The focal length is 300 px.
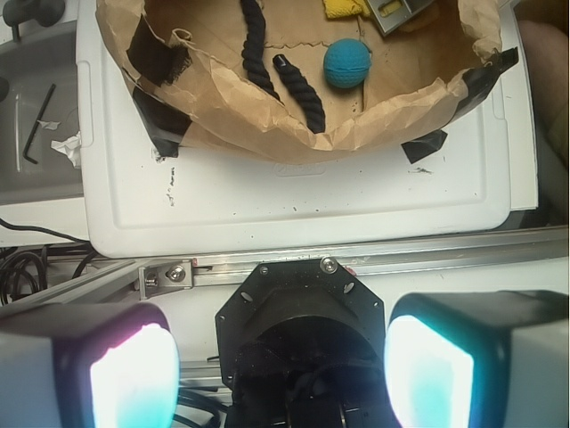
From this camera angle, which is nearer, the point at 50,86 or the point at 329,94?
the point at 329,94

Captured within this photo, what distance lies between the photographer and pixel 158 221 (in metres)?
0.31

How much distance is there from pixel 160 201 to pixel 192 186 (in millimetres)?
38

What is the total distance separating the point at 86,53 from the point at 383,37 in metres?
0.31

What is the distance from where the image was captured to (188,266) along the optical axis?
30.6 cm

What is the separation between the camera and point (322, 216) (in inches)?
11.88

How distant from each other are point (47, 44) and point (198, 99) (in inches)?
15.18

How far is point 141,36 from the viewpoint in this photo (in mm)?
158

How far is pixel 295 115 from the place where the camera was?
0.28 m

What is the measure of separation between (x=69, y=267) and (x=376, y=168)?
14.26 inches

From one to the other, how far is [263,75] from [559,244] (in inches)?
14.55

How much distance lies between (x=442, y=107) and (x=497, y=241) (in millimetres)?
211

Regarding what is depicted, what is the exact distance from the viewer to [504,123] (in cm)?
29.2

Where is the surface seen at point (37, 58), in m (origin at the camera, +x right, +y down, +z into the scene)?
(-0.343, -0.235, 0.393)

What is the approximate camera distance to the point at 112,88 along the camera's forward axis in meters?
0.31

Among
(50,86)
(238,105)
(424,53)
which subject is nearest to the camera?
(238,105)

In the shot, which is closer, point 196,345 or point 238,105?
point 238,105

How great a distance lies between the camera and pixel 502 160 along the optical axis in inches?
11.55

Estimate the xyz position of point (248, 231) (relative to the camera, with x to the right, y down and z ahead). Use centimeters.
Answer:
(-2.3, 1.4, 30.5)

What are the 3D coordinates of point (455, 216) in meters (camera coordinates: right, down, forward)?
(0.192, -0.002, 0.297)

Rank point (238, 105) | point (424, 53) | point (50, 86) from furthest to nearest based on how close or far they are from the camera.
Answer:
1. point (50, 86)
2. point (424, 53)
3. point (238, 105)

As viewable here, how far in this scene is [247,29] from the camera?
289mm

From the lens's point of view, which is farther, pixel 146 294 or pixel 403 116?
pixel 146 294
